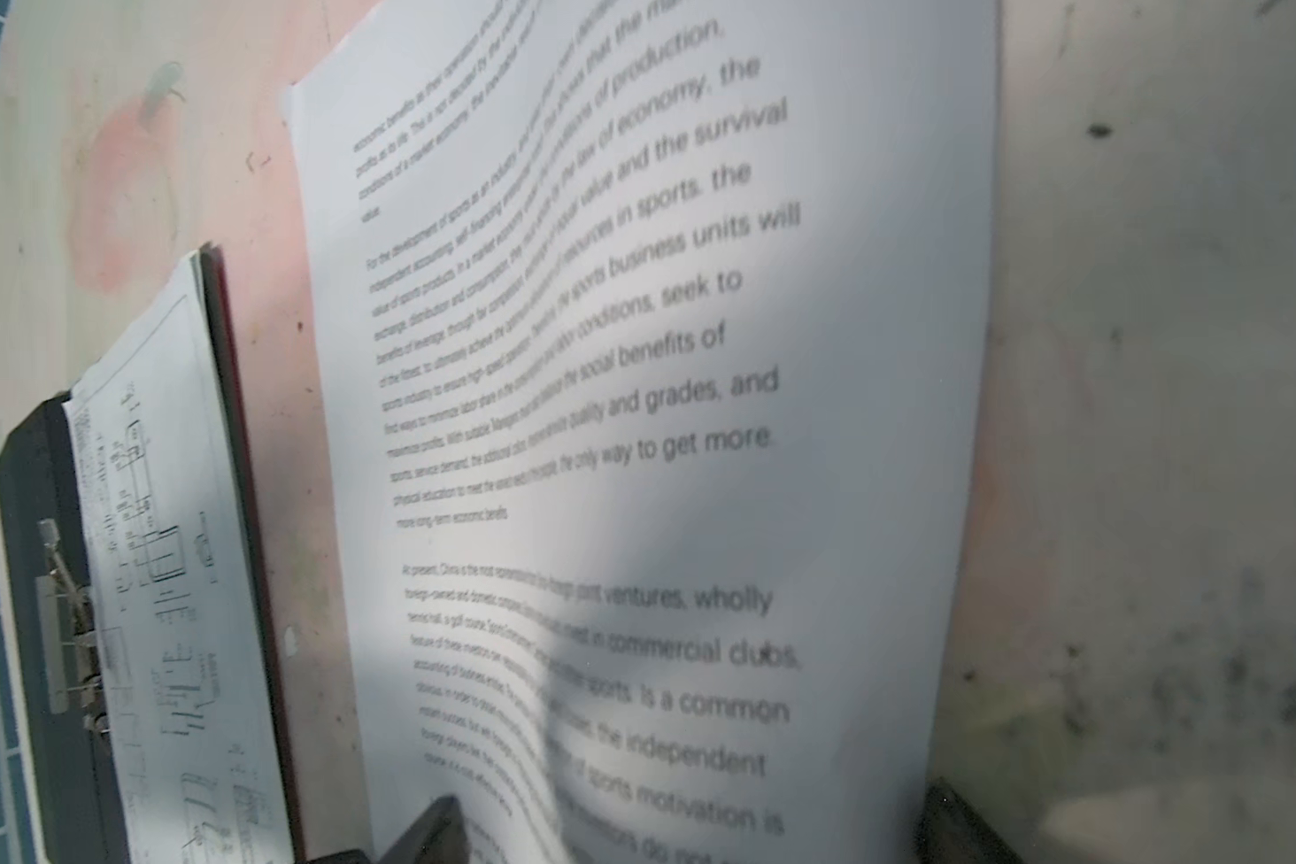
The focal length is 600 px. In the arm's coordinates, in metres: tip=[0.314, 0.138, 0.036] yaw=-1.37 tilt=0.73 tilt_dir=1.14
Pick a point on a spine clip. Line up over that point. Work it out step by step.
Spine clip: at (69, 626)
Spot straight below the gripper: (745, 758)
Offset right in the picture ~ -0.432 m
Offset up in the picture ~ -0.044 m (as if seen from straight overhead; perspective puts the point's pixel above the landing spot)
Picture right, in the arm's axes = (cos(yaw), sin(yaw)) = (cos(-1.37), sin(-1.37)) = (0.199, -0.980)
Picture up, in the arm's axes = (-sin(yaw), cos(yaw)) = (0.980, 0.199)
Move = offset right * picture right + offset up * picture up = -0.432 * (0.199, -0.980) + (-0.044) * (0.980, 0.199) = (-0.129, 0.415) m
New position = tip + move = (0.314, 0.138) + (-0.129, 0.415) = (0.185, 0.553) m
Length of the move = sqrt((-0.129)**2 + 0.415**2) = 0.435 m
Lined up already (within 0.02 m)? 0.435 >= 0.02, so no
